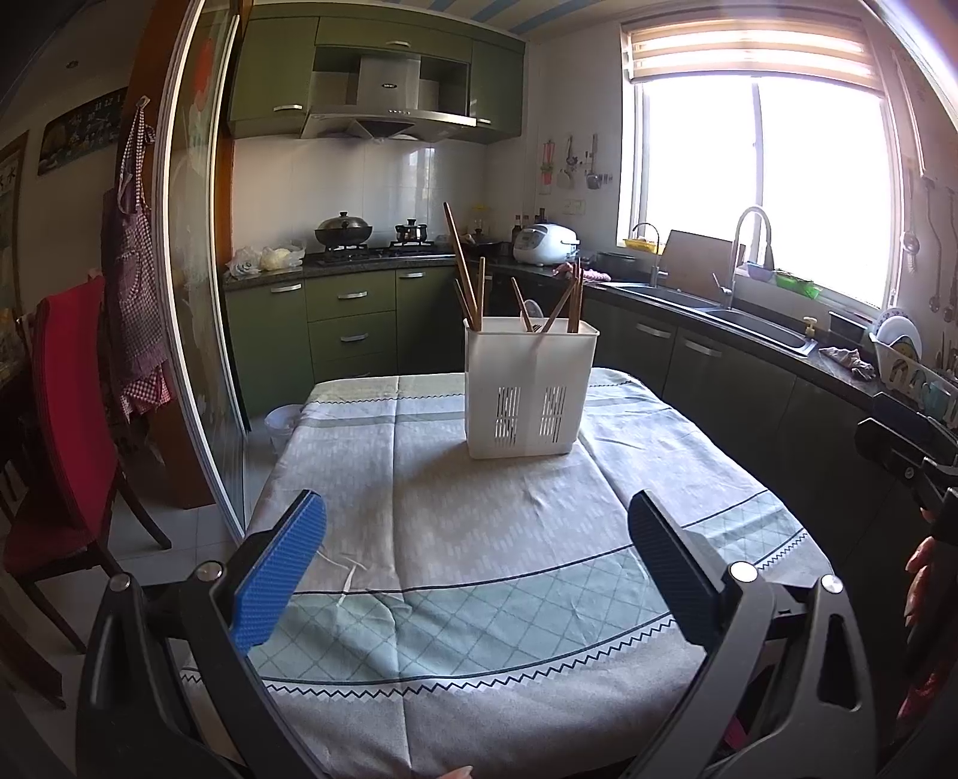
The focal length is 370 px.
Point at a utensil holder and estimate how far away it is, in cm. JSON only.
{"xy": [527, 382], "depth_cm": 39.6}
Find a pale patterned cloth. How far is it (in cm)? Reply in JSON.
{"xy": [480, 615], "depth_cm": 24.8}
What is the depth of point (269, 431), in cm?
142.9
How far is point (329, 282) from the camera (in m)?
1.620
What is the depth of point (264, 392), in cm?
166.1
